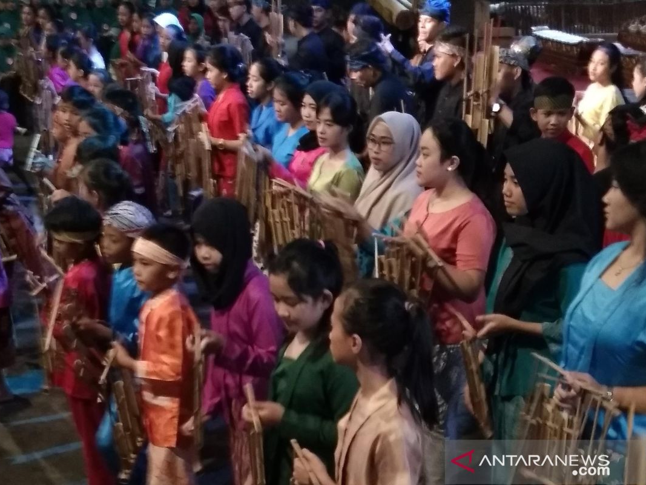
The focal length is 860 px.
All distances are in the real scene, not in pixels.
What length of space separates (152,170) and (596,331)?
374 cm

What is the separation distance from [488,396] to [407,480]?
799mm

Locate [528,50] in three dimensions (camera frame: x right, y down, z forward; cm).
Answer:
(111, -104, 461)

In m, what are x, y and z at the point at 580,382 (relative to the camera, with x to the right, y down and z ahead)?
(0.51, 0.28, 1.70)

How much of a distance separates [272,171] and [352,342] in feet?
5.36

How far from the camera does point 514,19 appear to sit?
934cm

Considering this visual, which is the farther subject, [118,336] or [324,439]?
[118,336]

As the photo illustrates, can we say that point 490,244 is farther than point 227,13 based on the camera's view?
No

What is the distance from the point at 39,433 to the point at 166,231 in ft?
5.62

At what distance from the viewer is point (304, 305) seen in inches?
83.1

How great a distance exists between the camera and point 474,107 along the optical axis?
3558 mm

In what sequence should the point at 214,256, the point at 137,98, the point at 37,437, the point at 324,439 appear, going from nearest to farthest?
the point at 324,439 < the point at 214,256 < the point at 37,437 < the point at 137,98

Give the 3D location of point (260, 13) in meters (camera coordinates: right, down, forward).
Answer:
(-0.57, -2.08, 7.81)

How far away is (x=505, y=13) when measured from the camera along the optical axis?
9.21 m

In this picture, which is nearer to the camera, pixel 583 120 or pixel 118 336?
pixel 118 336

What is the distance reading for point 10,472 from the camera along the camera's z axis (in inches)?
134

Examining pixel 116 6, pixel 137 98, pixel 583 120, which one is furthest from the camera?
pixel 116 6

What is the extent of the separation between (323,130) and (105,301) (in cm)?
113

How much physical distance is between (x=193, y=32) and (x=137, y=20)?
0.60 m

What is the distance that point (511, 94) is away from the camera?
163 inches

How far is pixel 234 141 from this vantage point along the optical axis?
14.4 feet

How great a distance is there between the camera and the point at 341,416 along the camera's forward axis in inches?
80.3

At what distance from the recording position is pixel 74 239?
2.82 meters
